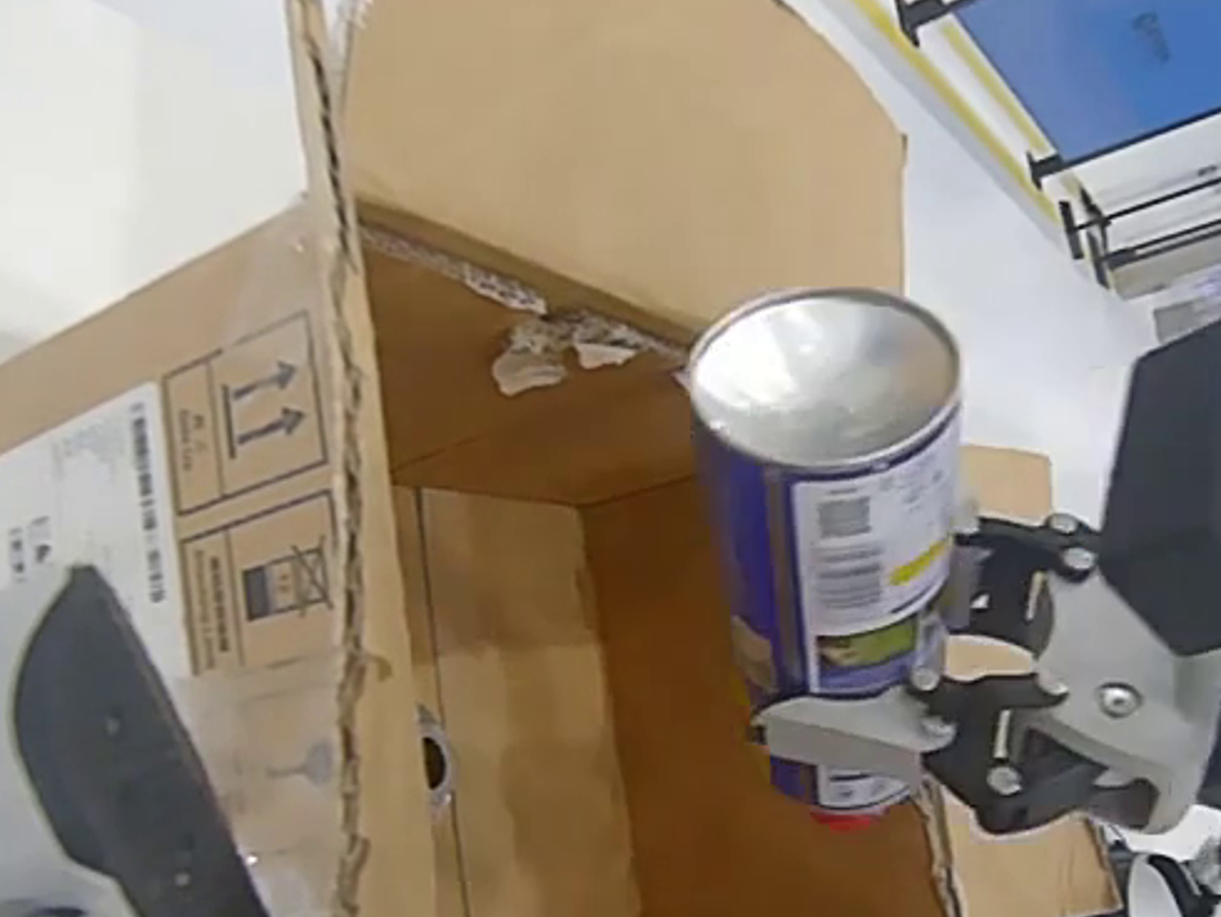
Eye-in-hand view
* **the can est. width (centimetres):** 6
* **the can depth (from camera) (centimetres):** 28
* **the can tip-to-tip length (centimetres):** 11
